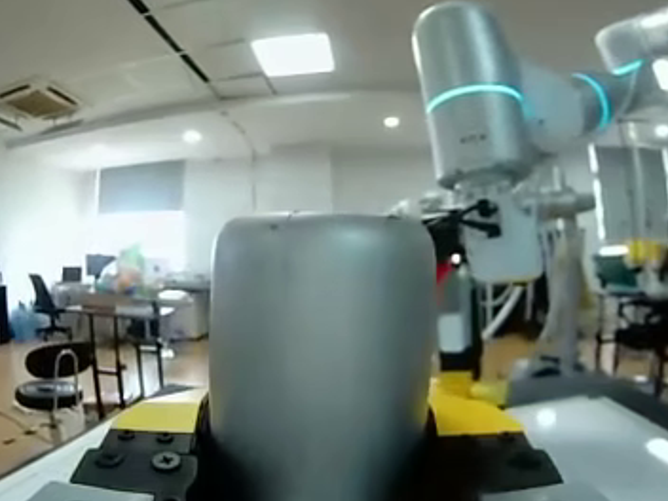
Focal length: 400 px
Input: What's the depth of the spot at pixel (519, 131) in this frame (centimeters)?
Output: Around 34.2 centimeters.
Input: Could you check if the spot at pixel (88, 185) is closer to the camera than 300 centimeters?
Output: No
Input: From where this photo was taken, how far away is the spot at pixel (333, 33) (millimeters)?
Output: The depth is 2720 millimeters.
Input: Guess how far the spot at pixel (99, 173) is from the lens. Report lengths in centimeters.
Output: The camera is 506.9 centimeters from the spot at pixel (99, 173).
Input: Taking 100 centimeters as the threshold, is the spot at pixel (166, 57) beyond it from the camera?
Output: Yes
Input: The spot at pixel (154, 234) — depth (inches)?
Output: Roughly 198.2 inches.
